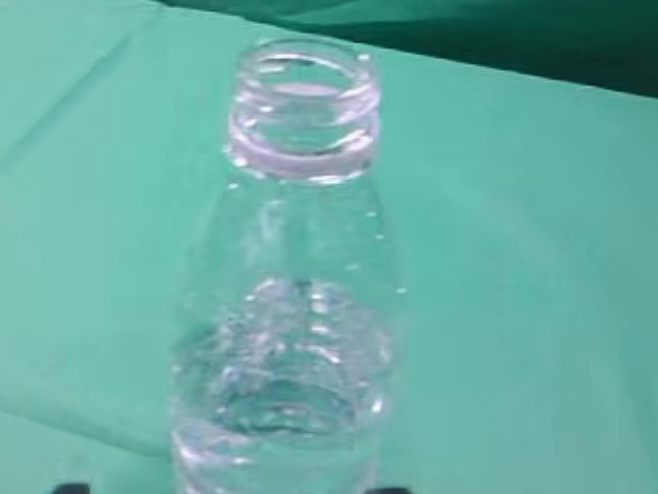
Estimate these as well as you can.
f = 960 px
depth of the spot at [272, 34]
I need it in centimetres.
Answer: Approximately 60.5 cm.
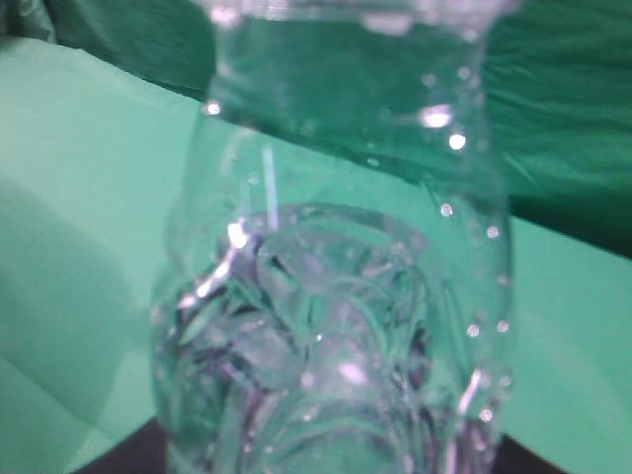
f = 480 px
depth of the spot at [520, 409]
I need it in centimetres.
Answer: Approximately 29.5 cm.
